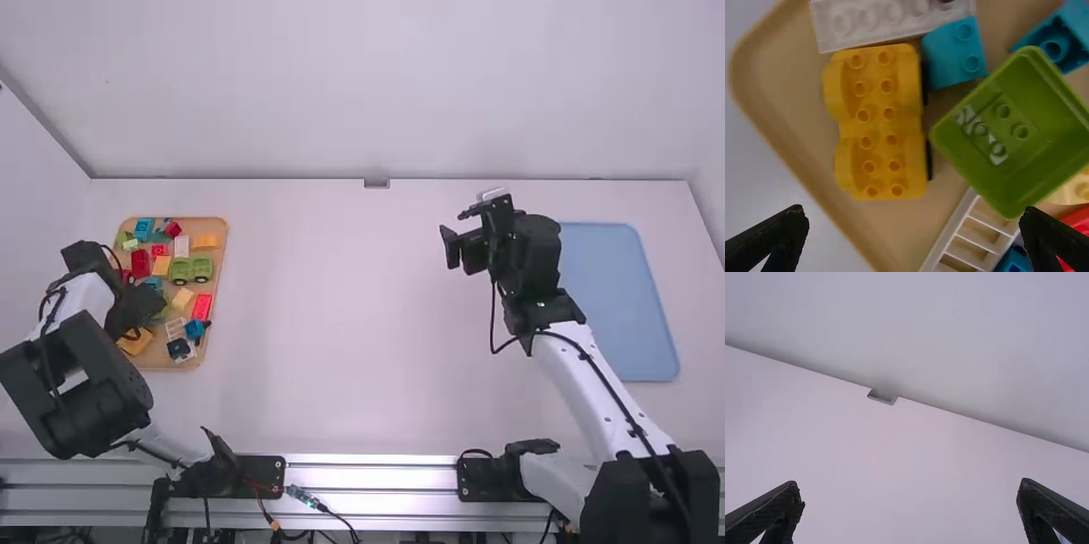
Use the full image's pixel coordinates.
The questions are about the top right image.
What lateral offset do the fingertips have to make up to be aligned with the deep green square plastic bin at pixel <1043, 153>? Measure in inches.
I'd say 2.9in to the right.
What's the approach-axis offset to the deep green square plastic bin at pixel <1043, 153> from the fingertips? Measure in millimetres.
37mm ahead.
